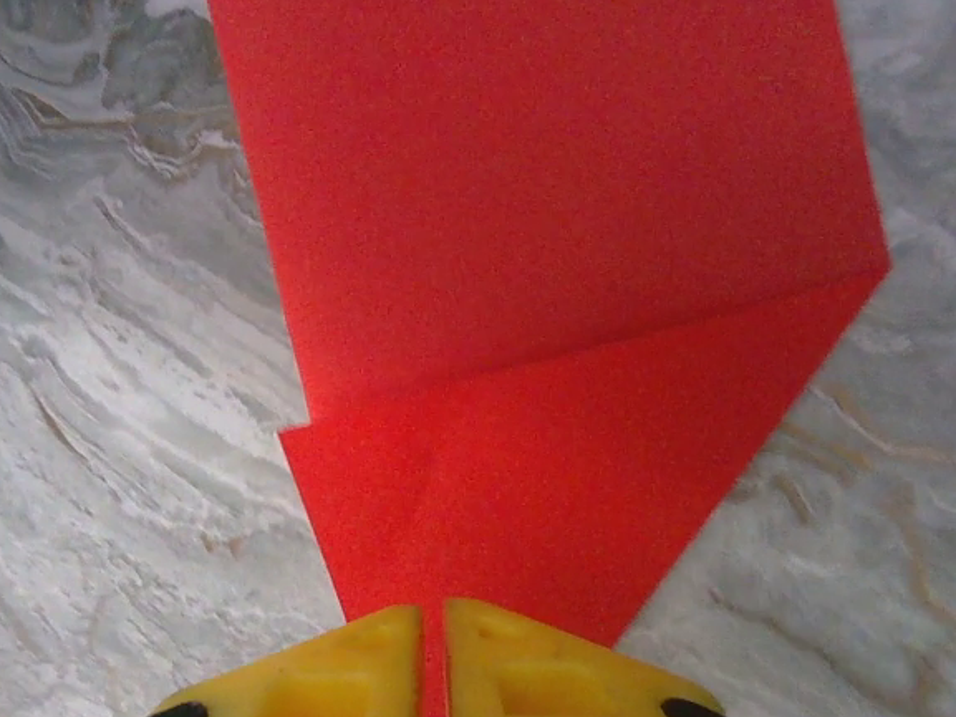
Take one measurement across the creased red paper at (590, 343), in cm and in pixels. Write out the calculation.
Physical size ≈ 9.9 cm
Edge pixels: (305, 391), (869, 297)
Size in pixels = √((869 − 305)² + (391 − 297)²) = 572 px
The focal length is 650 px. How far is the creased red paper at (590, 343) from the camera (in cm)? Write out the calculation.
Distance from the camera = focal length × physical size / size in pixels = 650 × 9.9 / 572 = 11.2 cm
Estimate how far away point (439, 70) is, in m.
0.117
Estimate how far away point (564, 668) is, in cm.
7.1
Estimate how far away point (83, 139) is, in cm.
16.0
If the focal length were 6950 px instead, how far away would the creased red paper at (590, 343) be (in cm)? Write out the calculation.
Distance from the camera = focal length × physical size / size in pixels = 6950 × 9.9 / 572 = 120.3 cm
